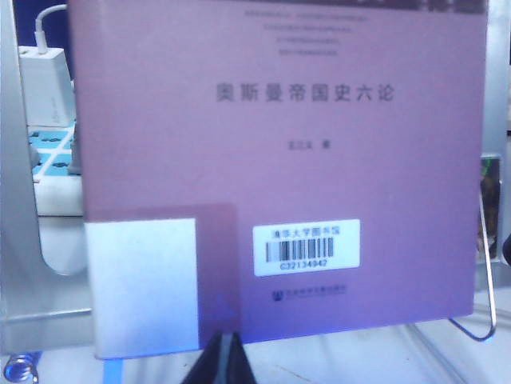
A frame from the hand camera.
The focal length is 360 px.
Ignoring sideways offset, the purple book is ahead of the fingertips along the gripper's axis by 2.1in.
In the gripper's forward direction, the gap from the tips to the metal bookend measures 2.6in.
To bring the tool in line with the metal bookend, nudge it left.
Relative to the jaws, the side-to-side position of the purple book is 0.6in to the right.
